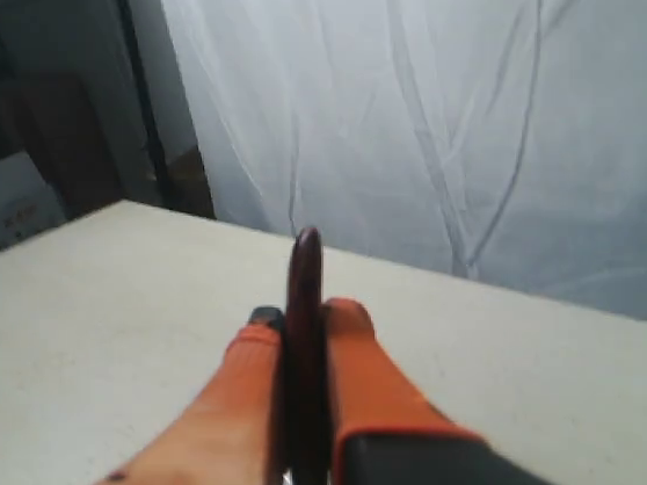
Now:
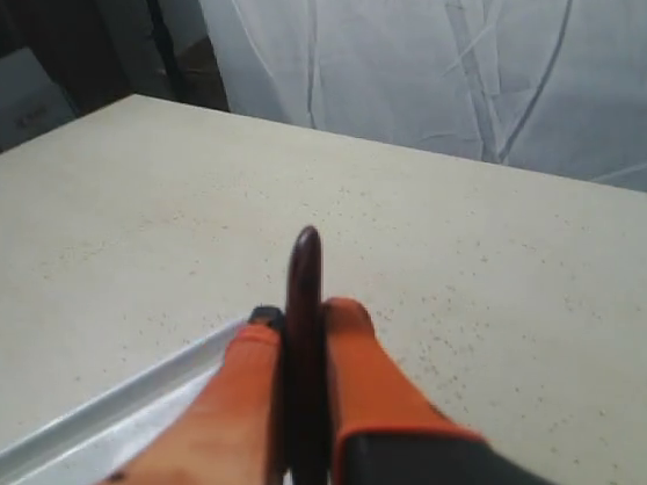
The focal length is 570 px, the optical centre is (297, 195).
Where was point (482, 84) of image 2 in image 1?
[451, 202]
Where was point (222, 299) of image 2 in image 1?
hidden
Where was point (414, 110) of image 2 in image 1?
[390, 224]
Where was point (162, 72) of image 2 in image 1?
[153, 178]
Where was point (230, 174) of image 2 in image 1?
[213, 284]
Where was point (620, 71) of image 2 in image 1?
[573, 197]
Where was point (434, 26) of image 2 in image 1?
[405, 149]
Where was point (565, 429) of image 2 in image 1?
out of view
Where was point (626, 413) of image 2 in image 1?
out of view
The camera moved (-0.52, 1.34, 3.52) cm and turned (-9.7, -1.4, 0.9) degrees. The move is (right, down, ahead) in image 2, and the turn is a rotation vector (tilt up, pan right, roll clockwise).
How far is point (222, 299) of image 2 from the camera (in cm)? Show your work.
In image 1: hidden, so can't triangulate
Depth: about 40.4 cm
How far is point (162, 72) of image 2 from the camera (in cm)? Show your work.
In image 1: (153, 178)
Lens distortion: small
Corrected for the turn = (153, 178) rotated by (9.7, 1.4, -0.9) degrees = (164, 83)
Shift in y = 83 - 72 = 11 px
Pixels from centre = 83 - 195 = -112 px
Depth = (focal length * move down - pixels from centre * move ahead) / shift = (570 * 1.34 - (-112) * 3.52) / 11 = (763.8 - (-394.24)) / 11 = 1158.04 / 11 = 105.3 cm
